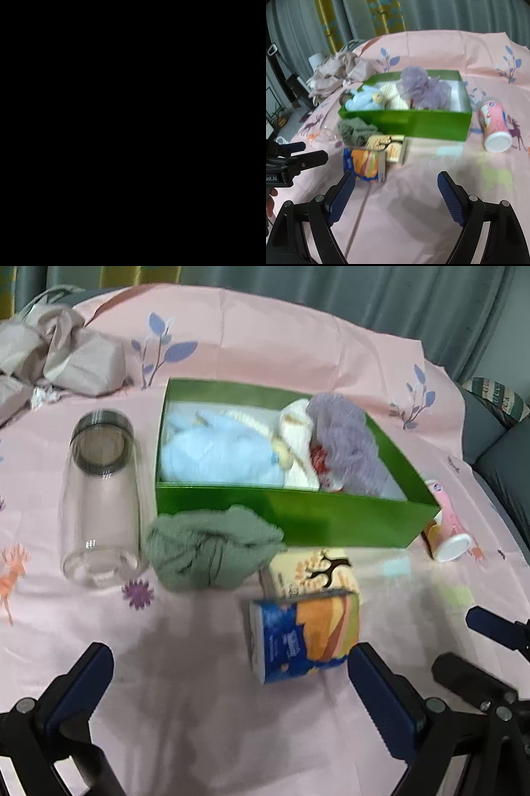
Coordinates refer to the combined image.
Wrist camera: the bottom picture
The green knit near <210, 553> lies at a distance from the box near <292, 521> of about sixty-nine millimetres.
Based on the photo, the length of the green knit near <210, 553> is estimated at ninety-nine millimetres.
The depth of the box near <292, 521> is two hundred fifteen millimetres.
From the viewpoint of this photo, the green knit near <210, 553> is one hundred ninety-eight millimetres away.
